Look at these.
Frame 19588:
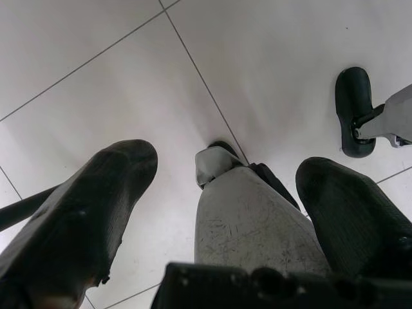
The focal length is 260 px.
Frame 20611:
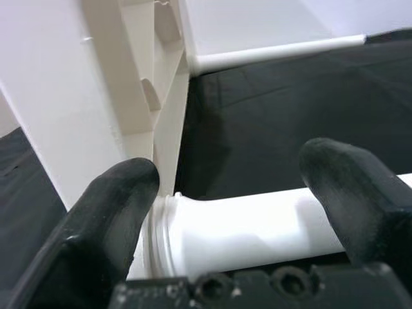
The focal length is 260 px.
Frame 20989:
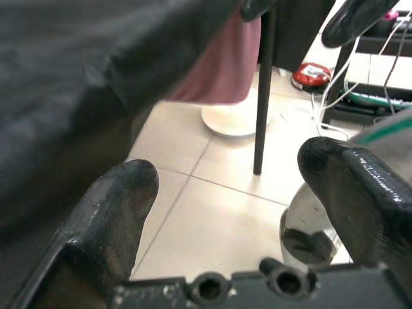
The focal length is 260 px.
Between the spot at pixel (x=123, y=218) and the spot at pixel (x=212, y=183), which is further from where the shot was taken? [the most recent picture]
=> The spot at pixel (x=212, y=183).
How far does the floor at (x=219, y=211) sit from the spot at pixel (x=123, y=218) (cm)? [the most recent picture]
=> Roughly 79.3 cm in a straight line.
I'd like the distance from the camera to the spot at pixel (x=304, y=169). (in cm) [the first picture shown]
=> Estimated at 9.8 cm.
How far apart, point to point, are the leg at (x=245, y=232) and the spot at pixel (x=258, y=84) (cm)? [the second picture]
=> Just about 38.0 cm.
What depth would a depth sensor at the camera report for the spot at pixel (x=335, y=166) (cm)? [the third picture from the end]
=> Approximately 8.5 cm.
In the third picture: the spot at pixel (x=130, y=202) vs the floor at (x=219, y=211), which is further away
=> The floor at (x=219, y=211) is more distant.
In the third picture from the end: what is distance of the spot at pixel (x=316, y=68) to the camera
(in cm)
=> 54.3 cm, roughly.
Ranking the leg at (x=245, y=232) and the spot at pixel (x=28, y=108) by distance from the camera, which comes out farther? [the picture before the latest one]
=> The leg at (x=245, y=232), I'd say.
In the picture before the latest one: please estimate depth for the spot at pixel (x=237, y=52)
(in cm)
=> Around 56.6 cm.
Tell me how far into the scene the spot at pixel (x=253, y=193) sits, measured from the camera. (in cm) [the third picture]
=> 87.1 cm from the camera.
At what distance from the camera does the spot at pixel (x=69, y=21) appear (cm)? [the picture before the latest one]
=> Estimated at 8.4 cm.
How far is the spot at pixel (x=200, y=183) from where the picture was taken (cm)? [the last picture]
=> I'd say 90.0 cm.
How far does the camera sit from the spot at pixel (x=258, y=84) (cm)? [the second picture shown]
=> 46.0 cm, roughly.
